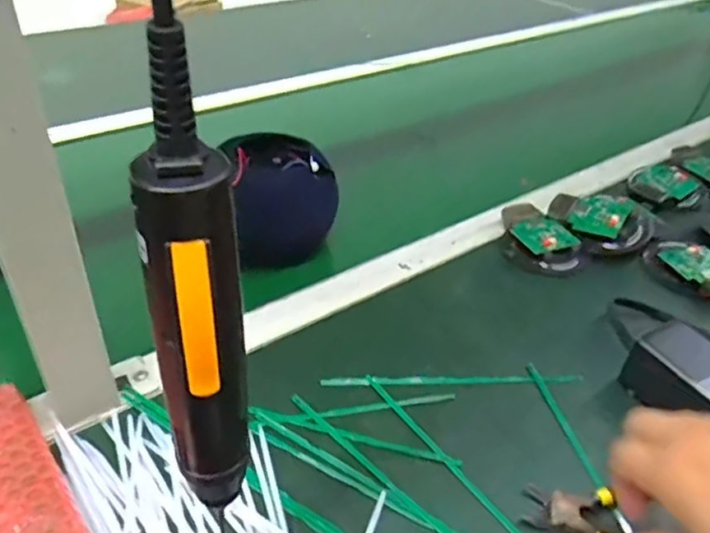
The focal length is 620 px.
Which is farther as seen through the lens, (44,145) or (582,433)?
(582,433)

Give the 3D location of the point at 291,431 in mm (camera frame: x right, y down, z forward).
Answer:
(-45, 118, 442)

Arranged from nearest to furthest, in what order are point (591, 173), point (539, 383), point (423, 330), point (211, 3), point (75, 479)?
point (75, 479), point (539, 383), point (423, 330), point (591, 173), point (211, 3)

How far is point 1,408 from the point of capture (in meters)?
0.40

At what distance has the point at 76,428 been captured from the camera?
16.94 inches

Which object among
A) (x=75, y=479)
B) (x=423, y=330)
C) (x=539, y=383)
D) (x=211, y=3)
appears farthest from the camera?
(x=211, y=3)

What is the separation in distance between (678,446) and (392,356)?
0.24 m

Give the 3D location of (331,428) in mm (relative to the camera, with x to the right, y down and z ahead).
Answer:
(-17, 118, 446)

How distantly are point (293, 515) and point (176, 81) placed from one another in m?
0.30

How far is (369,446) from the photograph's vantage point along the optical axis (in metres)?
0.44

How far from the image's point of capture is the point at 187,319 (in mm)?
201

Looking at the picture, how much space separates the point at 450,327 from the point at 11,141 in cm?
37.1

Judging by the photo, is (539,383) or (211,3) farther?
(211,3)

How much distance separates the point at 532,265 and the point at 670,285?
5.41 inches

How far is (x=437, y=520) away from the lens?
0.40m

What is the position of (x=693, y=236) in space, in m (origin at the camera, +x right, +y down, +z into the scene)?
(0.367, -0.033, 0.665)

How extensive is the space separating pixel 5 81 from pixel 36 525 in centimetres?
23.5

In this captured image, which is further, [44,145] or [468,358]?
[468,358]

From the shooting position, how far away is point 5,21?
0.29 meters

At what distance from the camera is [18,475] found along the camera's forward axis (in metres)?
0.36

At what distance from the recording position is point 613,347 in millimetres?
526

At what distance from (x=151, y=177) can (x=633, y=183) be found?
0.71 meters
